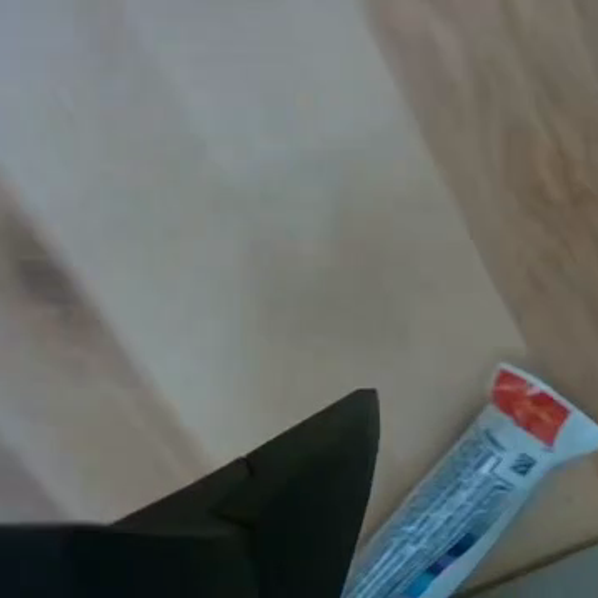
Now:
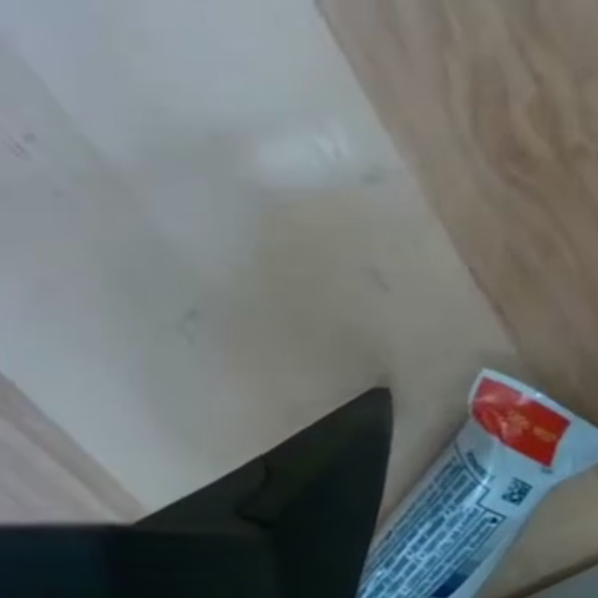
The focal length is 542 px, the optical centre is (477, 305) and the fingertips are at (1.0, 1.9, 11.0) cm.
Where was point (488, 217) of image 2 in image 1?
[511, 241]
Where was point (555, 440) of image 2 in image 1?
[557, 426]
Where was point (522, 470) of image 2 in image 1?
[529, 447]
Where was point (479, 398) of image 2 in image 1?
[497, 386]
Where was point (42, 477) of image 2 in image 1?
[136, 431]
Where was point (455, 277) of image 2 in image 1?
[482, 287]
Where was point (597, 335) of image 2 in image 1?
[594, 341]
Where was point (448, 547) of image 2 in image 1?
[464, 508]
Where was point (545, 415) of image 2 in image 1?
[550, 404]
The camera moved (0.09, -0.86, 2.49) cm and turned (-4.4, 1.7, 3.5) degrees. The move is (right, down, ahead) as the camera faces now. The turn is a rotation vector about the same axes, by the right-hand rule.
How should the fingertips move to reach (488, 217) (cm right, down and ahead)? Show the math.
In image 1: (511, 241)
Lens distortion: small
Corrected for the turn = (511, 241) rotated by (4.4, -1.7, -3.5) degrees = (490, 197)
Disparity in y = 197 − 217 = -20 px
Pixels from centre = 197 − 305 = -108 px
Depth = (focal length × move down − pixels from centre × move ahead) ÷ disparity = (542 × (-0.86) − (-108) × 2.49) ÷ (-20) = (-466.12 − (-268.92)) ÷ (-20) = -197.2 ÷ (-20) = 9.9 cm
Right of the camera = (x − centre x) × depth ÷ focal length = (488 − 477) × 9.9 ÷ 542 = 0.2 cm
Down from the camera = (y − centre y) × depth ÷ focal length = (217 − 305) × 9.9 ÷ 542 = -1.6 cm
From the fingertips = (right, down, depth) − fingertips = (0.2, -1.6, 9.9) − (1.0, 1.9, 11.0) = (-0.8, -3.5, -1.1) cm
Between the fingers? no
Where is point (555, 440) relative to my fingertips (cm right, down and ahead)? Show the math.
In image 1: (557, 426)
Lens distortion: small
Corrected for the turn = (557, 426) rotated by (4.4, -1.7, -3.5) degrees = (546, 378)
Disparity in y = 378 − 440 = -62 px
Pixels from centre = 378 − 305 = 73 px
Depth = (focal length × move down − pixels from centre × move ahead) ÷ disparity = (542 × (-0.86) − 73 × 2.49) ÷ (-62) = (-466.12 − 181.77) ÷ (-62) = -647.89 ÷ (-62) = 10.4 cm
Right of the camera = (x − centre x) × depth ÷ focal length = (555 − 477) × 10.4 ÷ 542 = 1.5 cm
Down from the camera = (y − centre y) × depth ÷ focal length = (440 − 305) × 10.4 ÷ 542 = 2.6 cm
From the fingertips = (right, down, depth) − fingertips = (1.5, 2.6, 10.4) − (1.0, 1.9, 11.0) = (0.5, 0.7, -0.6) cm
Between the fingers? yes
